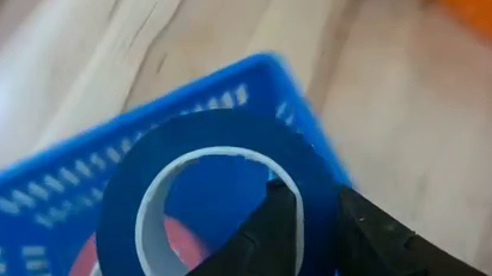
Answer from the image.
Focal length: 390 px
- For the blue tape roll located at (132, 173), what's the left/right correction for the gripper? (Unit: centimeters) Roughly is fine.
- From here, 5 centimeters left.
